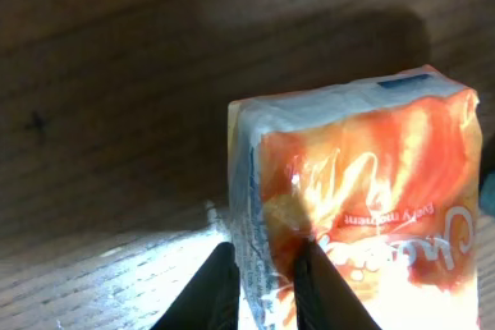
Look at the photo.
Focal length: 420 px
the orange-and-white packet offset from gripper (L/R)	0.02 meters to the right.
